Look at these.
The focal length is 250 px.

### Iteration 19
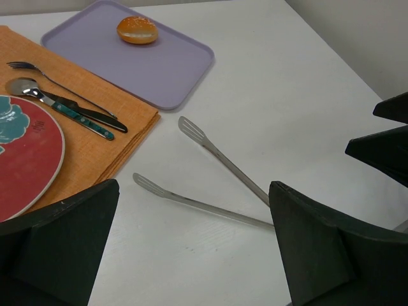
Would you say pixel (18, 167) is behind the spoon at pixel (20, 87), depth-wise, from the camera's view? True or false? false

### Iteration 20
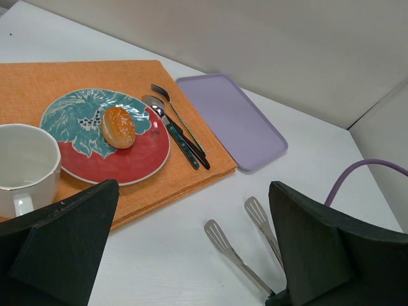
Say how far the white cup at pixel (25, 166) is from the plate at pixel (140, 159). 16.9 cm

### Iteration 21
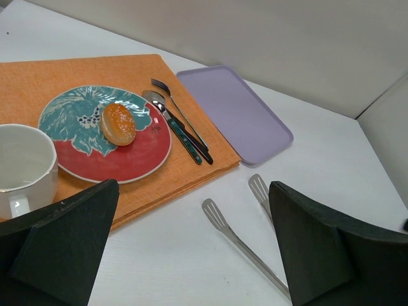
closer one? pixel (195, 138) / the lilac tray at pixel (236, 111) pixel (195, 138)
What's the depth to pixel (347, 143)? 78.5 cm
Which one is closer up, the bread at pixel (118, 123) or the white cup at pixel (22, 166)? the white cup
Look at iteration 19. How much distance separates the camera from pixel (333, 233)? 7.5 cm
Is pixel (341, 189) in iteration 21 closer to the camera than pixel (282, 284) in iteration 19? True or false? false
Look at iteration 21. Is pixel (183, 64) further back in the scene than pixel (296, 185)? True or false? true
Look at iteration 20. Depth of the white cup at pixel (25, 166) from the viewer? 31.2 cm
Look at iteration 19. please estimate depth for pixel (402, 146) 18.1 cm
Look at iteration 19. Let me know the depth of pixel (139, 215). 36.0 cm
